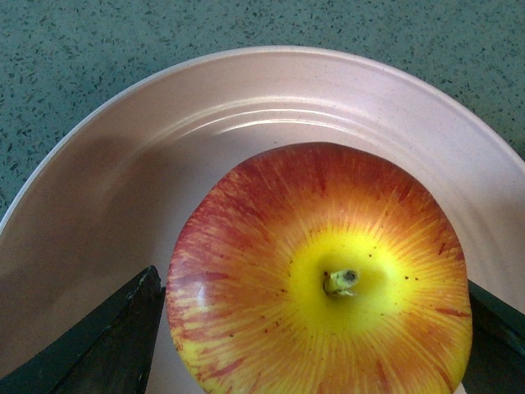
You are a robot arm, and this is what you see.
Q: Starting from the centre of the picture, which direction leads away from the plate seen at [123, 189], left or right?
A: right
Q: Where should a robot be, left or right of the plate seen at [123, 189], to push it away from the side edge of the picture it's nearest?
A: left
